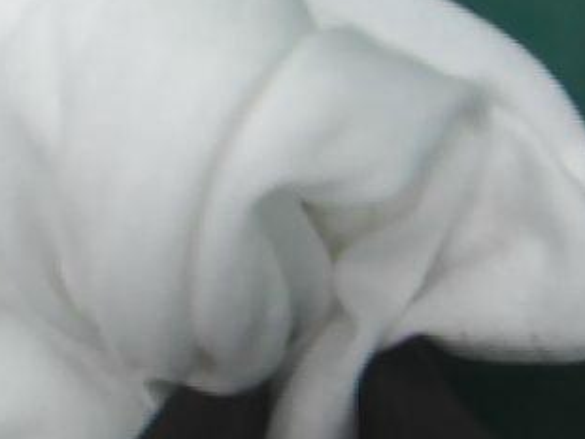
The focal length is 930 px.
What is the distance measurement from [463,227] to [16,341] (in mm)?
58

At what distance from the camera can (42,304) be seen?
0.112 meters

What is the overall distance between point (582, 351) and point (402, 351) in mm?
20

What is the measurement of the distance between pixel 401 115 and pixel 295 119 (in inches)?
0.44

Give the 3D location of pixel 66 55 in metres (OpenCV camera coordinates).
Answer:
(-0.024, -0.017, 0.098)

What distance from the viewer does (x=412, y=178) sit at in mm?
98

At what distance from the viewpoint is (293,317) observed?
0.101m

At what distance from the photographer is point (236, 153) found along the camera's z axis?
0.093m

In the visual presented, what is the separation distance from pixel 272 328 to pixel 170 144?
0.023 metres

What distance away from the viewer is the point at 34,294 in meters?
0.111

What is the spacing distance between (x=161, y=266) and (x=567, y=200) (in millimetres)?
44

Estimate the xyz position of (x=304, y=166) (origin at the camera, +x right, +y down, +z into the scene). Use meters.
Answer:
(0.001, -0.005, 0.094)

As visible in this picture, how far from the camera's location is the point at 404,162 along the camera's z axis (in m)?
0.096

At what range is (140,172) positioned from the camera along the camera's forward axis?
0.095 metres

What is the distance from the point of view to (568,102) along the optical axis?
0.101 m

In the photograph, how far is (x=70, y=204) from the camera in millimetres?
100

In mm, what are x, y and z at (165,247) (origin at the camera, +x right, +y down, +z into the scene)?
(-13, 3, 95)
